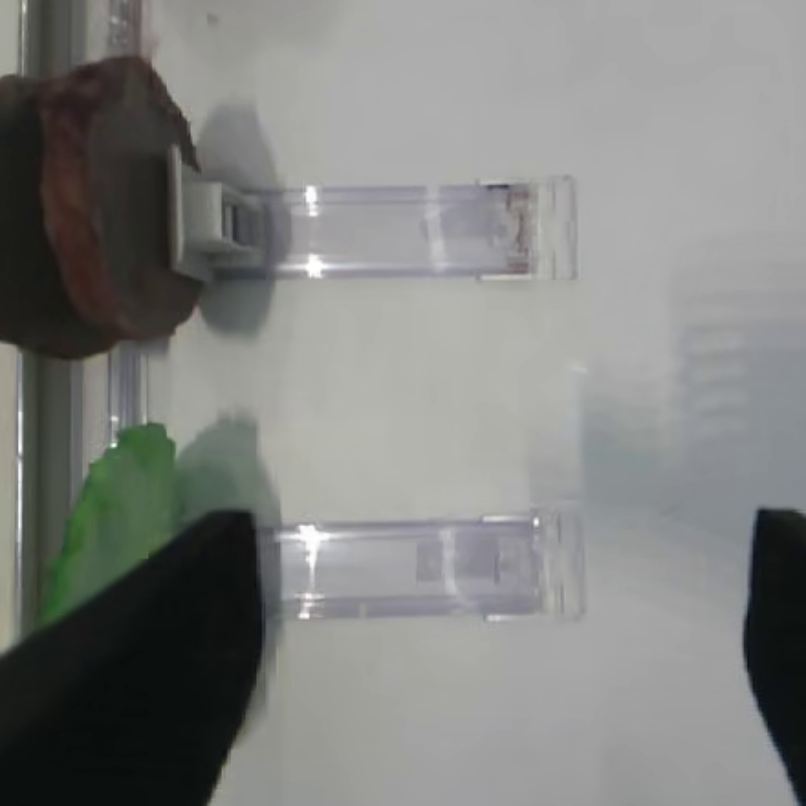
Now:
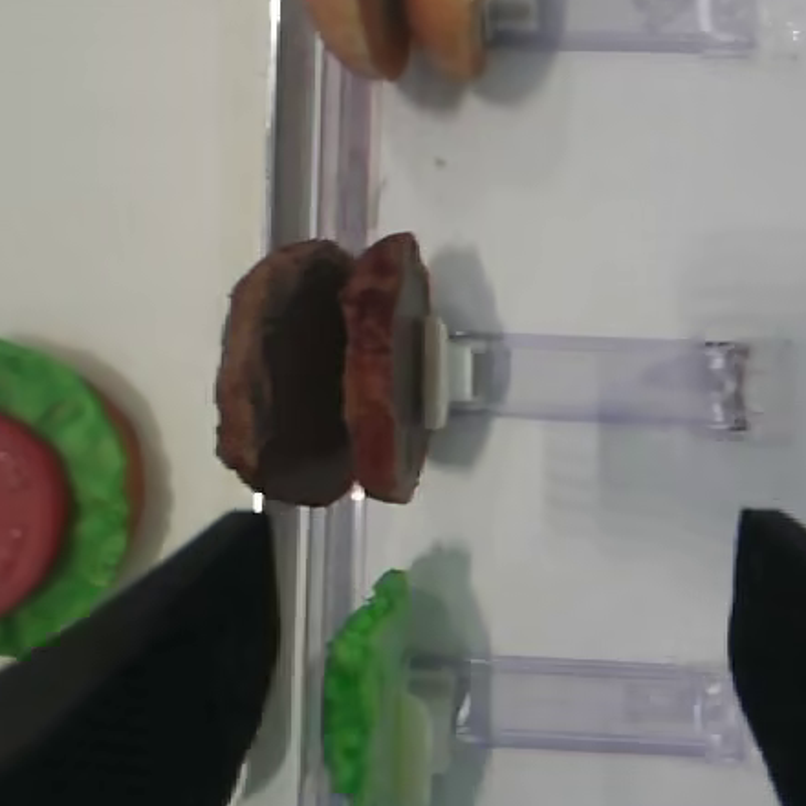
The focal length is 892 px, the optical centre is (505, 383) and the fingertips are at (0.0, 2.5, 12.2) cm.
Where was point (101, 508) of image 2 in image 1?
out of view
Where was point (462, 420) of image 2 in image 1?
[244, 285]
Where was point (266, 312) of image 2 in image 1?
out of view
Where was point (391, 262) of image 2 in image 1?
[102, 73]
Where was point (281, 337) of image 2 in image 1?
out of view
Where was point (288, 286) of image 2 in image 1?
[4, 109]
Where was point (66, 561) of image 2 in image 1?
out of view
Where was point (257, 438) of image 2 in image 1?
out of view
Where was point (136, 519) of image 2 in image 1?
out of view
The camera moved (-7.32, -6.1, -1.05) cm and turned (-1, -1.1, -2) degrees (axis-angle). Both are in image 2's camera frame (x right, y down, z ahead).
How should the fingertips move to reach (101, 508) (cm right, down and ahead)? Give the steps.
Same point in image 1: out of view, so can't triangulate
Estimated depth ≈ 33.1 cm
Right of the camera ≈ -14.8 cm
Down from the camera ≈ 4.6 cm
From the fingertips = (right, down, depth) - fingertips = (-14.8, 4.6, 33.1) - (0.0, 2.5, 12.2) = (-14.8, 2.1, 20.9) cm
Between the fingers? no
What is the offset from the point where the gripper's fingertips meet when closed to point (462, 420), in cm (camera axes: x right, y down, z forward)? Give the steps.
Same point in image 1: (244, 285)
Lens distortion: small
With the camera's turn undone = (244, 285) rotated by (1, 1.1, 2) degrees = (266, 261)
Disparity in x = 266 - 462 = -196 px
Pixels from centre = 266 - 505 = -239 px
Depth = (focal length * move right - pixels from centre * move ahead) / disparity = (892 * (-7.32) - (-239) * (-1.05)) / (-196) = (-6529.44 - 250.95) / (-196) = -6780.39 / (-196) = 34.6 cm
Right of the camera = (x - centre x) * depth / focal length = (462 - 505) * 34.6 / 892 = -1.7 cm
Down from the camera = (y - centre y) * depth / focal length = (420 - 383) * 34.6 / 892 = 1.4 cm
From the fingertips = (right, down, depth) - fingertips = (-1.7, 1.4, 34.6) - (0.0, 2.5, 12.2) = (-1.7, -1.1, 22.4) cm
Between the fingers? no
